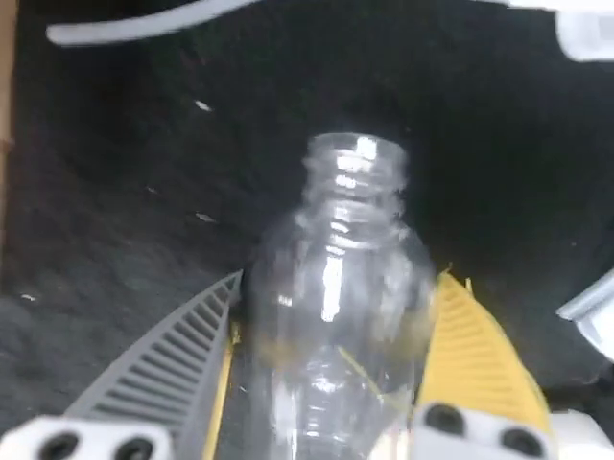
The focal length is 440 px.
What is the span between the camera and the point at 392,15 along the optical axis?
0.345ft

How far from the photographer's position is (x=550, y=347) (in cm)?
14.0

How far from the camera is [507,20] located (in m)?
0.105

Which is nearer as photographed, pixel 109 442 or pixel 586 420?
pixel 109 442

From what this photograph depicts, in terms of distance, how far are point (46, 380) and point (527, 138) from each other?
0.550 ft

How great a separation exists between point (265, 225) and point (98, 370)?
0.078 meters

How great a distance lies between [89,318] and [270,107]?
0.287 feet

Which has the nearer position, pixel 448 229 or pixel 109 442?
pixel 109 442

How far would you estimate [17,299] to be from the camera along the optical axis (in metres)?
0.136

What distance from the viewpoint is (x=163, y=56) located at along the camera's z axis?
0.109m

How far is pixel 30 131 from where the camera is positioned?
0.383ft

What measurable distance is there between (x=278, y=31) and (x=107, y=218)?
70 millimetres

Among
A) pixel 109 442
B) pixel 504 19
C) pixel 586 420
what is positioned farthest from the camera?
pixel 586 420

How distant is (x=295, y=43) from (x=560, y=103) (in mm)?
69

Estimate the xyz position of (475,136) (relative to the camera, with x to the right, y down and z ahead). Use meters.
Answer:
(0.048, -0.023, 0.116)

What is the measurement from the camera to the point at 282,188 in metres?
0.122

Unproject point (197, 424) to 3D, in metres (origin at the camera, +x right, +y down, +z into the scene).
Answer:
(-0.019, 0.040, 0.087)

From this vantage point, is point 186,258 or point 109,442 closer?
point 109,442

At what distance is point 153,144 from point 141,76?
0.017 m

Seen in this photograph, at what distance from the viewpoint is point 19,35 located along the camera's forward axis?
107 mm

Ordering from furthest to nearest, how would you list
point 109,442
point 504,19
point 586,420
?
point 586,420
point 504,19
point 109,442

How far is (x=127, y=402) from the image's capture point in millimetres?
82

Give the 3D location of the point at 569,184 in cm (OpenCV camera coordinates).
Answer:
(7.5, -1.1, 12.0)
